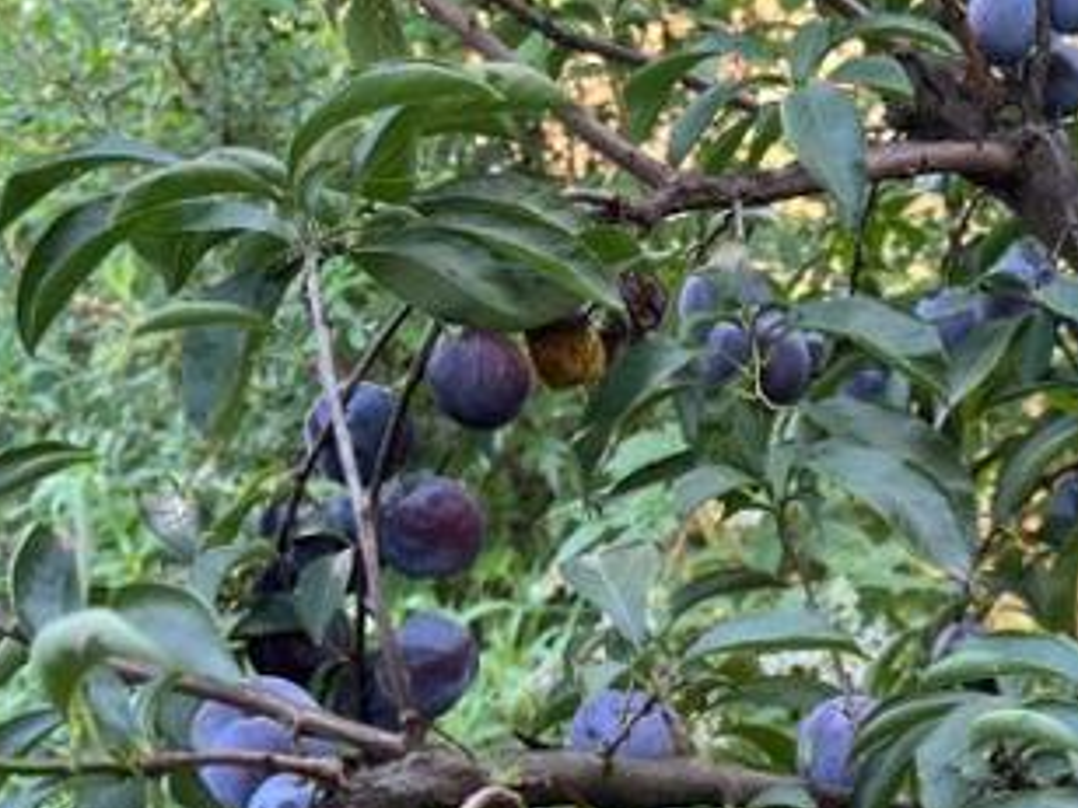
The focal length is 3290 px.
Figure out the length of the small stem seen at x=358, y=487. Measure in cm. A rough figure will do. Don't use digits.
fifteen centimetres
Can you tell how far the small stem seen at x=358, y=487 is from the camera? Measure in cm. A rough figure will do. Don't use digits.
one hundred centimetres
